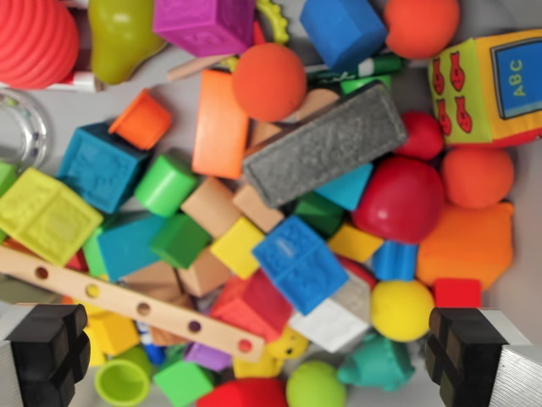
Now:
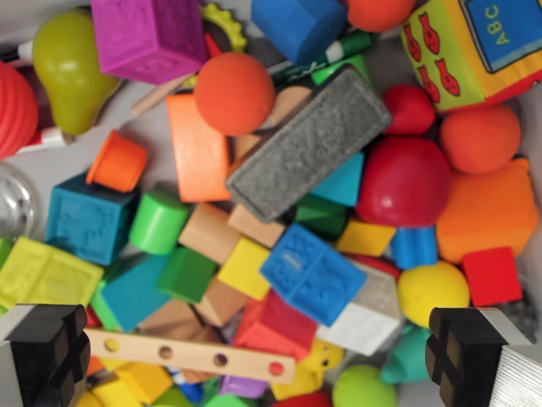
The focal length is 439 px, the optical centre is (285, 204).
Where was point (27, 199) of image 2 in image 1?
[43, 134]
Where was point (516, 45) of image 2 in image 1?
[530, 99]
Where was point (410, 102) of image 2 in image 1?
[423, 128]
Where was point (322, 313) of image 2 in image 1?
[301, 301]
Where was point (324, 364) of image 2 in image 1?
[288, 352]
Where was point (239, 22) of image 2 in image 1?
[285, 18]
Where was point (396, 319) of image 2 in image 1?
[365, 323]
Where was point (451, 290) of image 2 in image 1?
[419, 308]
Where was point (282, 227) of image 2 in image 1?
[281, 216]
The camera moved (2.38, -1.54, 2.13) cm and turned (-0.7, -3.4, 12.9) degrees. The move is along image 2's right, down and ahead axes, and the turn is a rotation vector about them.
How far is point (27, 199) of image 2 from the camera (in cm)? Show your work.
Same point in image 1: (43, 134)
Lens distortion: small
With the camera's turn undone = (43, 134) rotated by (0.7, 3.4, -12.9) degrees = (66, 182)
Shift in x = 66 − 27 = 39 px
Pixels from centre = 66 − 285 = -219 px
Depth = (focal length × move right − pixels from centre × move ahead) / shift = (439 × 2.38 − (-219) × 2.13) / 39 = (1044.82 − (-466.47)) / 39 = 1511.29 / 39 = 38.8 cm
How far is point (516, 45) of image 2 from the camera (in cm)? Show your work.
Same point in image 1: (530, 99)
Lens distortion: small
With the camera's turn undone = (530, 99) rotated by (0.7, 3.4, -12.9) degrees = (534, 33)
Shift in x = 534 − 516 = 18 px
Pixels from centre = 534 − 285 = 249 px
Depth = (focal length × move right − pixels from centre × move ahead) / shift = (439 × 2.38 − 249 × 2.13) / 18 = (1044.82 − 530.37) / 18 = 514.45 / 18 = 28.6 cm
